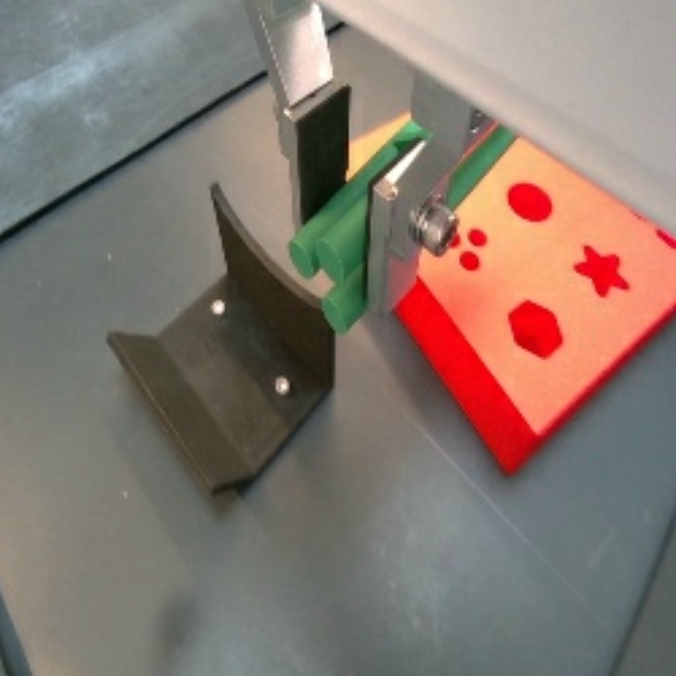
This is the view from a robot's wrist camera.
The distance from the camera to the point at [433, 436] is 11.7 inches.
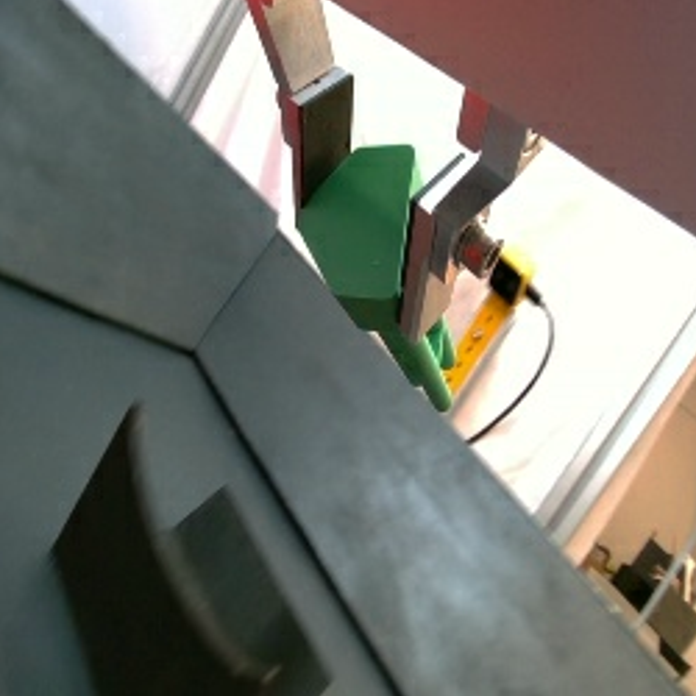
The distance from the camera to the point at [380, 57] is 30.6 inches.
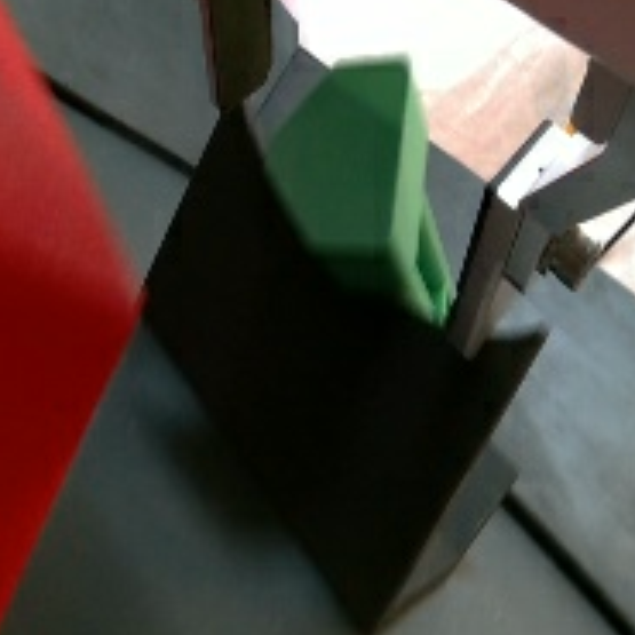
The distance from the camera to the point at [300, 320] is 6.4 inches.
